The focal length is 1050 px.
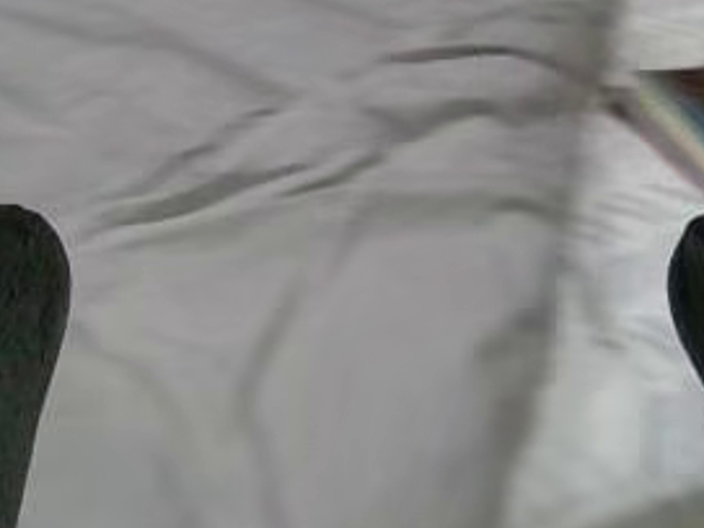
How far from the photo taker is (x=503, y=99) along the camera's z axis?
49.3cm

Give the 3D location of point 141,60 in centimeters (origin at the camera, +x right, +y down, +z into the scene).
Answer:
(-11.9, -11.4, 57.7)

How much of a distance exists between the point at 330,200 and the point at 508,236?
7.6 cm

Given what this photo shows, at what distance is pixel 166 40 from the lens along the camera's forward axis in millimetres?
595

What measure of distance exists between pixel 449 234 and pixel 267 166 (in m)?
0.083

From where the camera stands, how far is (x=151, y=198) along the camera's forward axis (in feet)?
1.433

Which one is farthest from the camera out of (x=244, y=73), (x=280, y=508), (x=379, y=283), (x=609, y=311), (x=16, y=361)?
(x=244, y=73)

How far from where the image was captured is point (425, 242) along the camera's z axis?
1.406 feet

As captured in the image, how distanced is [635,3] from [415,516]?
0.458 meters

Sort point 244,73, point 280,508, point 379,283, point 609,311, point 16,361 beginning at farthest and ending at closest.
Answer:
point 244,73 → point 609,311 → point 379,283 → point 280,508 → point 16,361

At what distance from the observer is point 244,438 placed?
35.8 centimetres

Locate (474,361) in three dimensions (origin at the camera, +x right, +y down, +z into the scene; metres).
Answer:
(0.046, 0.036, 0.404)

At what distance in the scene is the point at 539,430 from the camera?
435 mm

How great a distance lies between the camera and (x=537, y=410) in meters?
0.432

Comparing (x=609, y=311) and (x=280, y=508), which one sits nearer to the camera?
(x=280, y=508)

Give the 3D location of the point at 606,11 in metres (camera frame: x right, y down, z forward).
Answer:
(0.146, -0.146, 0.603)

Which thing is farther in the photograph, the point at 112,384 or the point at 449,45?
the point at 449,45

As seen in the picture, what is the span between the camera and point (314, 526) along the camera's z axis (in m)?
0.349

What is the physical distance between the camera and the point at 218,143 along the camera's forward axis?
466 mm

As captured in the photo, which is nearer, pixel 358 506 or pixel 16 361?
pixel 16 361

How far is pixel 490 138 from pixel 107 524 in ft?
0.798

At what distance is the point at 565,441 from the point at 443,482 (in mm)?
81

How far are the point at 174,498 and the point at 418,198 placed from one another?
0.168 m
